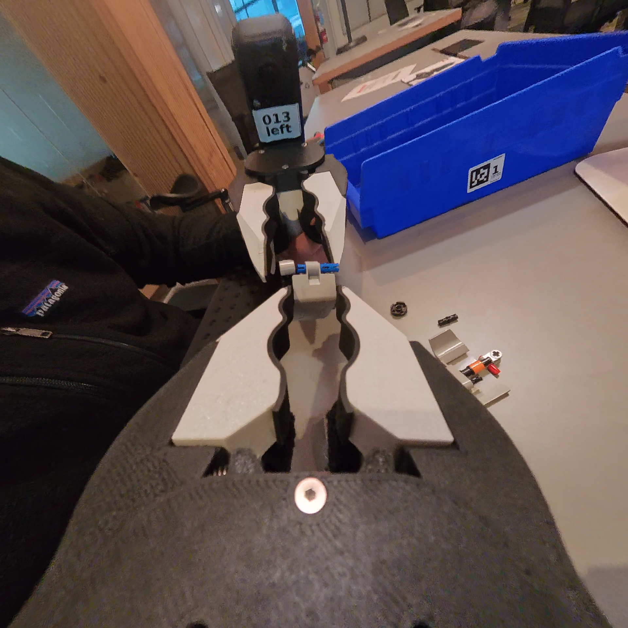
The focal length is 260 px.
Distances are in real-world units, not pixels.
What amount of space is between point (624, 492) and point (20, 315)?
0.415 m

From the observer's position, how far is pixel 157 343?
0.283 metres

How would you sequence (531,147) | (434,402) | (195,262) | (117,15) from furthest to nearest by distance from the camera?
(117,15)
(195,262)
(531,147)
(434,402)

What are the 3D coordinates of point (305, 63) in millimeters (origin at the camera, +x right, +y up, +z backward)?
(-70, 2015, -2120)

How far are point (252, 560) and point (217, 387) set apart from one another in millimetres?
42

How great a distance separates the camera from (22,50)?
179.0 centimetres

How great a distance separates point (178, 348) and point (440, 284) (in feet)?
0.968

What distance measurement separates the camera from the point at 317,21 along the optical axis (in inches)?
139.56

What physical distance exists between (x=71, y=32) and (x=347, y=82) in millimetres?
1447

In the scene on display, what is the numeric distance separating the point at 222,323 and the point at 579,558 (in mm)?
319

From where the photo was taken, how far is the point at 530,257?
247mm

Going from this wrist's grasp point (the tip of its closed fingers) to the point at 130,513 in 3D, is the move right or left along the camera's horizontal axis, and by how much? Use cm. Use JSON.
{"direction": "left", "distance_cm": 3.5}

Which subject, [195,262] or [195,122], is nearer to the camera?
[195,262]

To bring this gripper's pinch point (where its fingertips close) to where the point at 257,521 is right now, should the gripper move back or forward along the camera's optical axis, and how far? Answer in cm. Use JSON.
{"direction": "back", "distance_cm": 10.6}

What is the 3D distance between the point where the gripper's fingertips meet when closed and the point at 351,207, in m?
0.241

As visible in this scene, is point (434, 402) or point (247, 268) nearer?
point (434, 402)

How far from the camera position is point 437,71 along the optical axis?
0.887m

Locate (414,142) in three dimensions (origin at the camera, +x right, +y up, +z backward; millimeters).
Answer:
(101, 171, -263)

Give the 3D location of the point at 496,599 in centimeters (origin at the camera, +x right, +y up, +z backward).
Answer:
(2.7, -4.2, -3.8)

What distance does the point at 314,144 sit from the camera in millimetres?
245

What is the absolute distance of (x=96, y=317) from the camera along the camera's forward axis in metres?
0.264

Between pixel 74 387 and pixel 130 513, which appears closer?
pixel 130 513

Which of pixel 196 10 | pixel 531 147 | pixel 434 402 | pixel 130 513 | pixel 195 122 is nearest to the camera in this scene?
pixel 130 513

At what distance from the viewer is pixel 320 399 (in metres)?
0.227

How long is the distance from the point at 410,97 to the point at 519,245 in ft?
1.006

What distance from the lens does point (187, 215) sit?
40.6 cm

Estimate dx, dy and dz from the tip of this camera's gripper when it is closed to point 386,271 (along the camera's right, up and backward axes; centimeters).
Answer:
(8.3, 3.5, -15.3)
